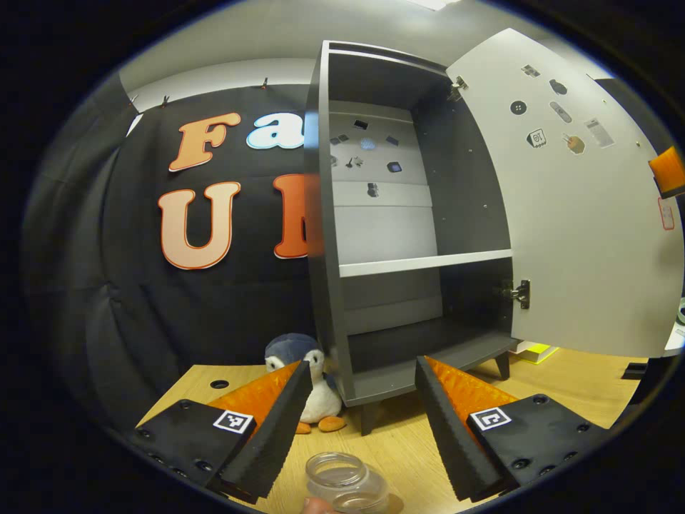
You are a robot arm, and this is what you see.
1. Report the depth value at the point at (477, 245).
17.9 inches
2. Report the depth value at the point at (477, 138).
15.2 inches
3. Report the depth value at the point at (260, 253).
27.0 inches
